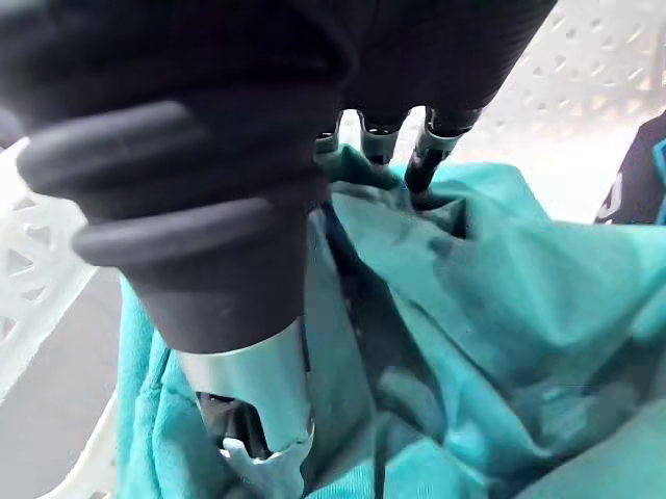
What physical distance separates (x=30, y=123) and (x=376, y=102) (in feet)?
0.22

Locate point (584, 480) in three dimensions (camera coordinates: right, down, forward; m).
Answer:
(0.066, 0.056, 0.078)

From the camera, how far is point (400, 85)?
2.84 inches

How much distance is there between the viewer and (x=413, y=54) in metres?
0.06

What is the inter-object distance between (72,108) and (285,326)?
48 millimetres

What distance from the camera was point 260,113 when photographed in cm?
4.6

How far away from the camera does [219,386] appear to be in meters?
0.06

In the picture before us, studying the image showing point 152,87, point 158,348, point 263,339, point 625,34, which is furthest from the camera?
point 625,34

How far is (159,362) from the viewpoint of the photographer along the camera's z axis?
9.1 cm

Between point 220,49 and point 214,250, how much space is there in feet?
0.09

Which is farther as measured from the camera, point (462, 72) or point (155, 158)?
point (462, 72)

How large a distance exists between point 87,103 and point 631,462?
136mm

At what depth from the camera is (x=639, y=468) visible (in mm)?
75

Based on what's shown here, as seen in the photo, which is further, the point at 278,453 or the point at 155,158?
the point at 278,453

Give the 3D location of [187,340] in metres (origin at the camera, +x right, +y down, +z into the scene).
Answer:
(-0.027, 0.016, 0.061)

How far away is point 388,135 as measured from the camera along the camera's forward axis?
0.12 metres

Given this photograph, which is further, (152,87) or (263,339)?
(263,339)

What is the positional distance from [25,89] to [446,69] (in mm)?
73

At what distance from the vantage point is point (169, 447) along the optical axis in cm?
8.0

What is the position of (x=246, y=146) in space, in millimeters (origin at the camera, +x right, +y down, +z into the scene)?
(-12, -18, 48)

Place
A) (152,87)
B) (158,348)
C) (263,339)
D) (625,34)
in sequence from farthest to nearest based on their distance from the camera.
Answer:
(625,34) → (158,348) → (263,339) → (152,87)

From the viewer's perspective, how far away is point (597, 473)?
7.8cm
